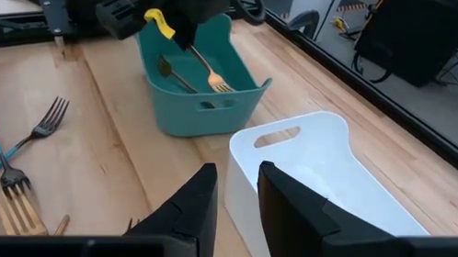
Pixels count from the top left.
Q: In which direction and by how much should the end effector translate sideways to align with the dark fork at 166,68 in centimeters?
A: left by 8.0 centimeters
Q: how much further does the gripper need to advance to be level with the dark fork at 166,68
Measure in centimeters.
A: around 35.7 centimeters
